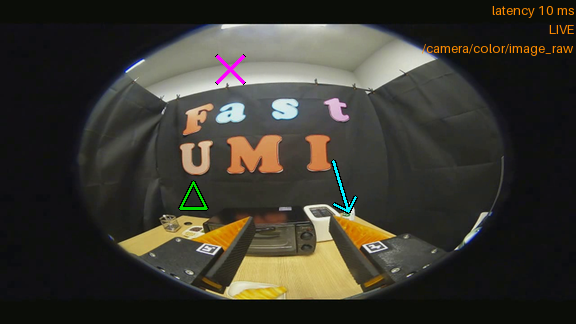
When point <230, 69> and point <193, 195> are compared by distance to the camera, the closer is point <193, 195>.
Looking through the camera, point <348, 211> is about 56.9 centimetres away.
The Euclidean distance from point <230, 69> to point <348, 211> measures 201.9 centimetres.
